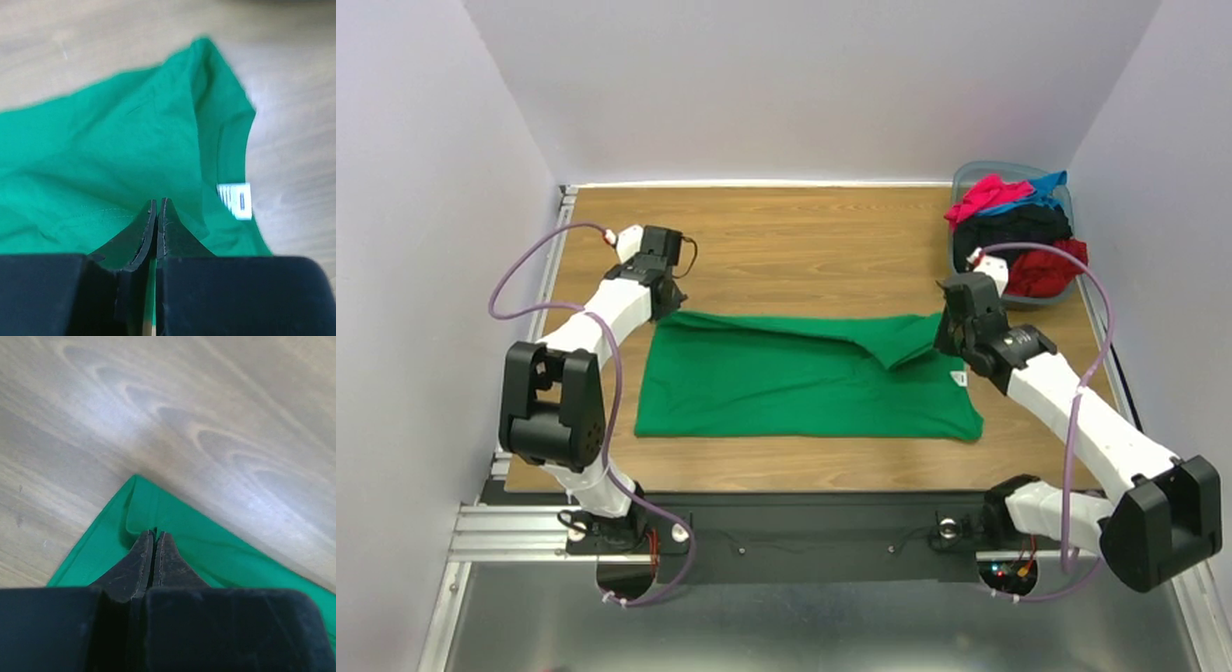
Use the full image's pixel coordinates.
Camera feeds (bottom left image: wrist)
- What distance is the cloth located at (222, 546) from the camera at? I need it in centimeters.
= 23.2
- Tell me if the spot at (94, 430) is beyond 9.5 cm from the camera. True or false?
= True.
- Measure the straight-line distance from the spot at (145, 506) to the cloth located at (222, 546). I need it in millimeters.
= 74
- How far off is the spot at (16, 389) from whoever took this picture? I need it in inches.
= 7.7
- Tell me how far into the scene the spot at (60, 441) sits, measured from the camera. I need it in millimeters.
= 206
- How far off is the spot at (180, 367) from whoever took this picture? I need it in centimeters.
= 20.2
